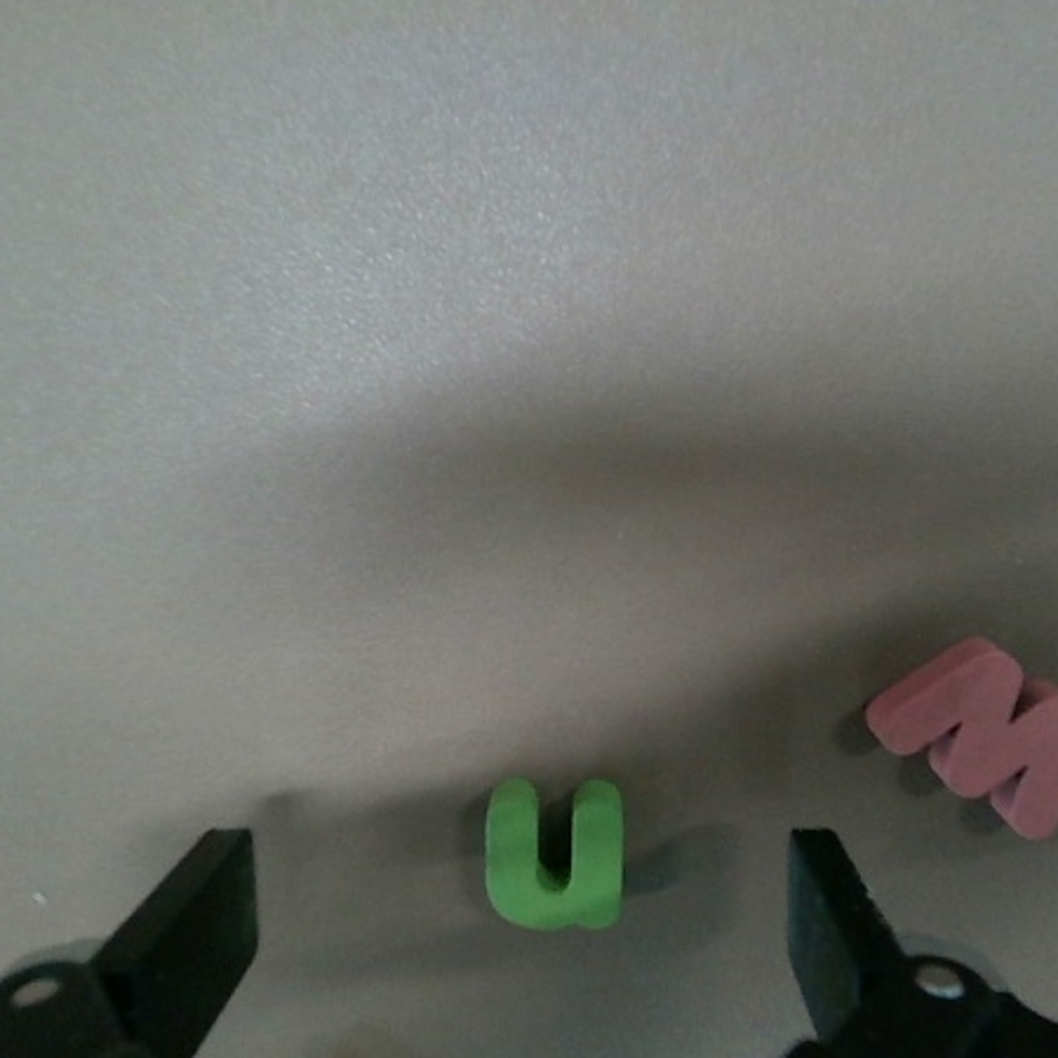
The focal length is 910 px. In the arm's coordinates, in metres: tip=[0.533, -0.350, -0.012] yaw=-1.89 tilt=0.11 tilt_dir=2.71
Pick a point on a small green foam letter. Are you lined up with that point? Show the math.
Small green foam letter: at (598, 866)
Spot straight below the gripper: (523, 848)
Gap right in the image ~ 0.013 m
Gap up in the image ~ 0.001 m
Image right, in the arm's axes = (cos(yaw), sin(yaw)) = (cos(-1.89), sin(-1.89)) = (-0.314, -0.949)
Image up, in the arm's axes = (-sin(yaw), cos(yaw)) = (0.949, -0.314)
Move = gap right * image right + gap up * image up = 0.013 * (-0.314, -0.949) + 0.001 * (0.949, -0.314) = (-0.003, -0.013) m
Goal = tip + move = (0.533, -0.350) + (-0.003, -0.013) = (0.530, -0.363) m
Length of the move = sqrt((-0.003)**2 + (-0.013)**2) = 0.013 m
Lined up (within 0.02 m)? 0.013 < 0.02, so yes
